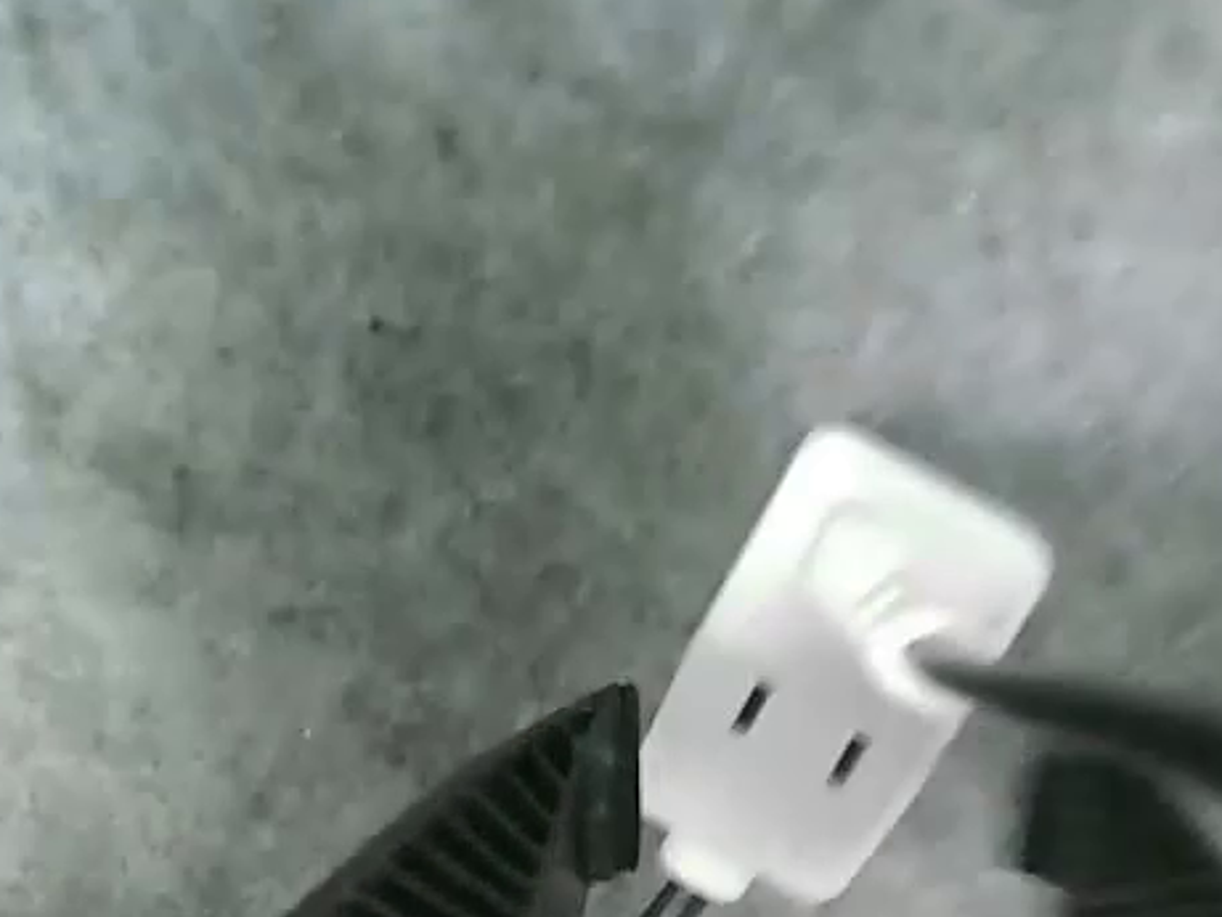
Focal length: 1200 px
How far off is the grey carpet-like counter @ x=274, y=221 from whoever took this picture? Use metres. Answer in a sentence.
Along the camera's viewing axis, the grey carpet-like counter is 0.151m out.
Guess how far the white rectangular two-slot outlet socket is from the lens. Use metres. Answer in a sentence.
The distance between the lens and the white rectangular two-slot outlet socket is 0.144m.
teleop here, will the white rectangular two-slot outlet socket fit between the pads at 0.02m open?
no
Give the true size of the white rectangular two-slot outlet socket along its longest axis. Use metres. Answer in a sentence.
The maximum extent of the white rectangular two-slot outlet socket is roughly 0.059m.
